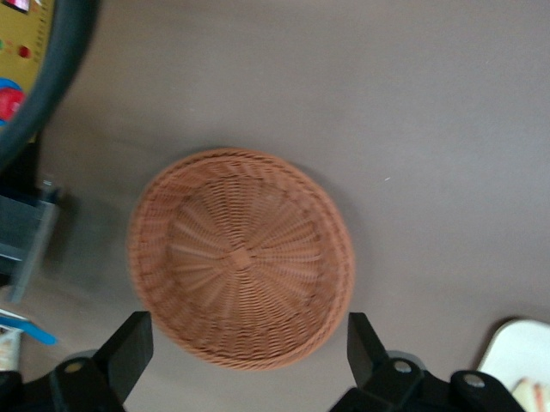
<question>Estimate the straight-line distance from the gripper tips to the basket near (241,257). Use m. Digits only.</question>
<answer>0.292</answer>
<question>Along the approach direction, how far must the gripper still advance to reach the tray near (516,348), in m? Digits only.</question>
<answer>0.234</answer>
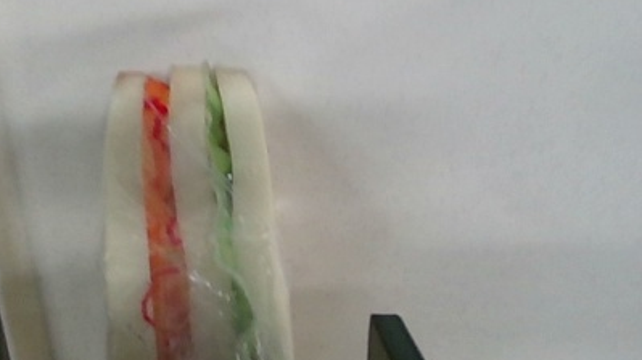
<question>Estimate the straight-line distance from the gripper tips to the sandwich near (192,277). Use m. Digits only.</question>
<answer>0.015</answer>
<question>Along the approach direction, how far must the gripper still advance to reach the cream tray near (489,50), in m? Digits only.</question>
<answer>0.052</answer>
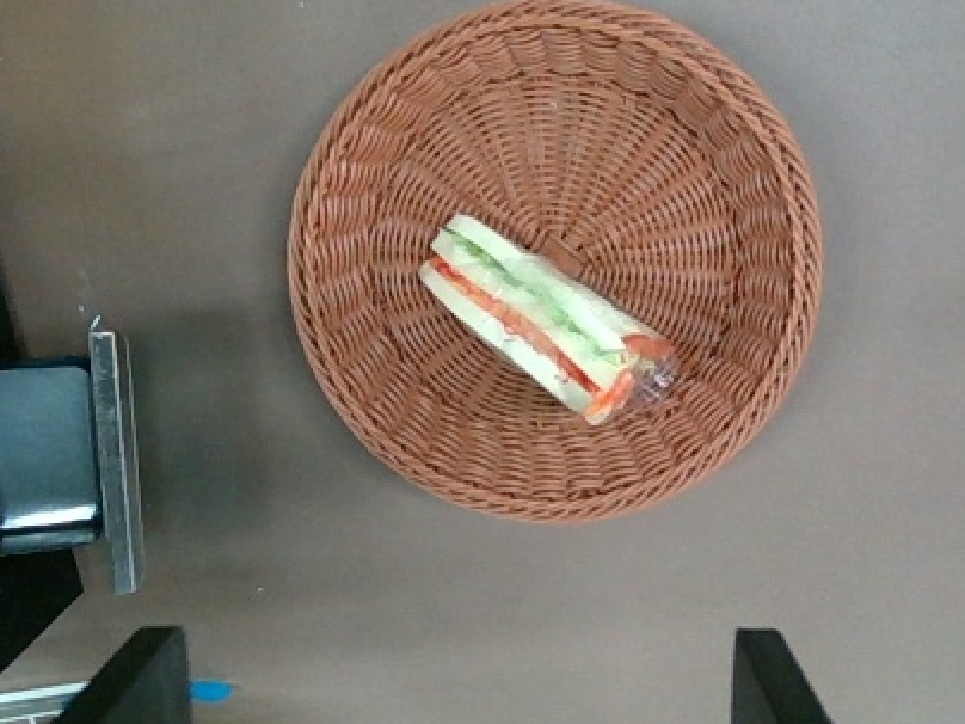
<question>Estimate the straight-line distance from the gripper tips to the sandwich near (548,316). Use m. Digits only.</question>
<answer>0.320</answer>
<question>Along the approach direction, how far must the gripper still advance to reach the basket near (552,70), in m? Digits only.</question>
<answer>0.383</answer>
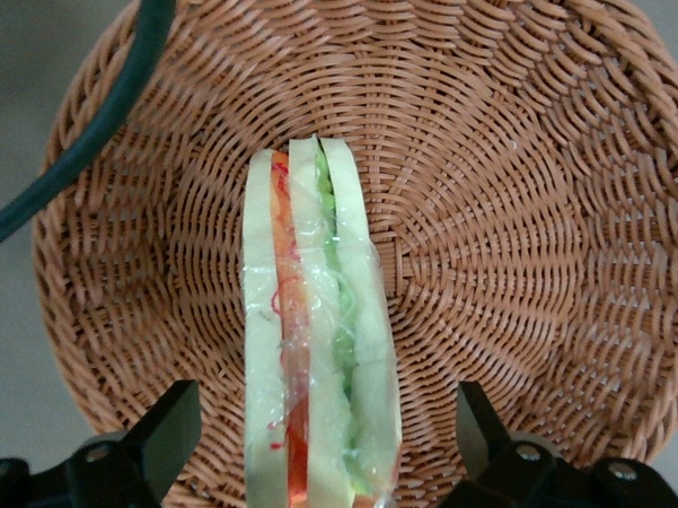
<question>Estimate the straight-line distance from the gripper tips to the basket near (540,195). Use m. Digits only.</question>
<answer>0.135</answer>
